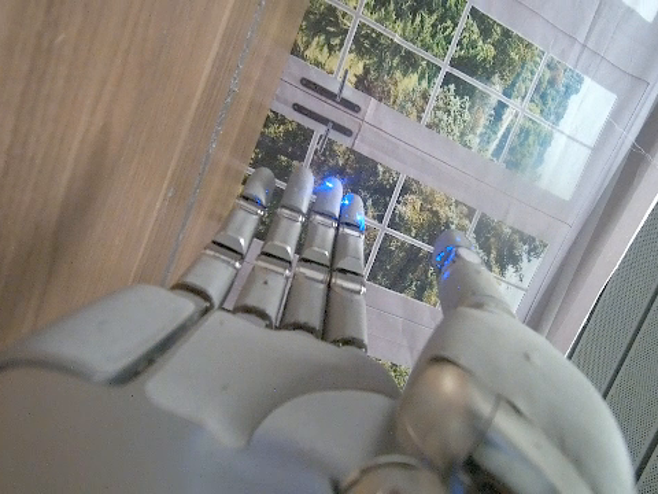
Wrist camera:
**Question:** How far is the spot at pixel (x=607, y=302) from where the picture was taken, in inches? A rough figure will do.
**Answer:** Roughly 50 in.

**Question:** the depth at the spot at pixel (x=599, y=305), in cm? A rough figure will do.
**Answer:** The camera is 130 cm from the spot at pixel (x=599, y=305).

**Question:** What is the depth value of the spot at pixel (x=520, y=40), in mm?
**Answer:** 627 mm from the camera.

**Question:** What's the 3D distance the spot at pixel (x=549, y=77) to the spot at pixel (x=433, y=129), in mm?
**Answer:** 274 mm or so.

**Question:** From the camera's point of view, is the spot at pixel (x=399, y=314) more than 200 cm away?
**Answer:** No.

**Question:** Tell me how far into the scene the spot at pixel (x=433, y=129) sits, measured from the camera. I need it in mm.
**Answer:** It's about 642 mm away.

